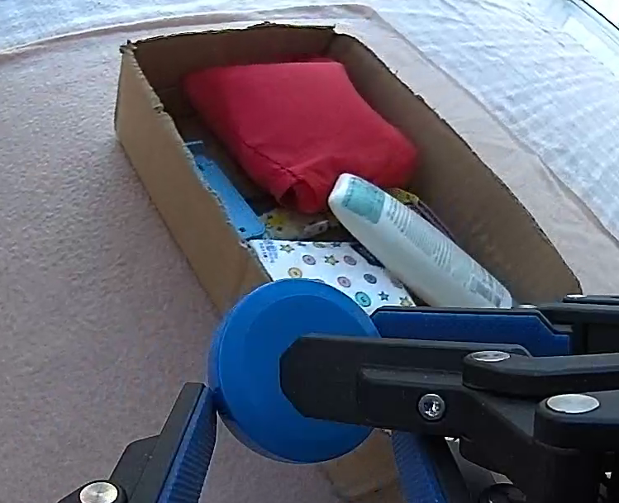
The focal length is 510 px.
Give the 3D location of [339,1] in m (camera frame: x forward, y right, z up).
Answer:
(0.541, 0.035, 0.292)

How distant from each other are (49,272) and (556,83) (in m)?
0.702

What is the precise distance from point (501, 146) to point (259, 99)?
27.0 cm

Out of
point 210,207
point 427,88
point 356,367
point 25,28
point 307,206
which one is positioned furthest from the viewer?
point 427,88

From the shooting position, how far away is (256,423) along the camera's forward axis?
4.35 inches

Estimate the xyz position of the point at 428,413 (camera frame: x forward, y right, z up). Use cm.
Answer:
(7.9, 2.0, -2.7)

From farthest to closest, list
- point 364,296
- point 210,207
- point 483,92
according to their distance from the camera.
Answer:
point 483,92
point 364,296
point 210,207

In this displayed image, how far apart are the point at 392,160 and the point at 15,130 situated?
0.225 metres

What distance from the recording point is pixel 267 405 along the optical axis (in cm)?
11.2

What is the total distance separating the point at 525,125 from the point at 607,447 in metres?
0.525

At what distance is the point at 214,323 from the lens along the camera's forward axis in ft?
0.779

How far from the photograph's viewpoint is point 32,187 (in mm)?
246

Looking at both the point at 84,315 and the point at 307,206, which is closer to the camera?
the point at 84,315

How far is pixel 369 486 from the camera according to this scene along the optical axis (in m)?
0.188

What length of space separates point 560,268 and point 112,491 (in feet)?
0.855

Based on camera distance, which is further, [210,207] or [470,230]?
[470,230]

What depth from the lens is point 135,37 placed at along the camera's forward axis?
0.356 meters

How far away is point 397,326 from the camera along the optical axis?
0.443 ft

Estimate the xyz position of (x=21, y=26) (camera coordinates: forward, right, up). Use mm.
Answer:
(330, -230, 181)

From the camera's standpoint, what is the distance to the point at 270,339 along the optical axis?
0.119 m

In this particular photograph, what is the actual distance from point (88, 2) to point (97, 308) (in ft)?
1.008

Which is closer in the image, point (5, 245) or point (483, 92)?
point (5, 245)

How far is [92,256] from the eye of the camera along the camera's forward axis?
23.5cm
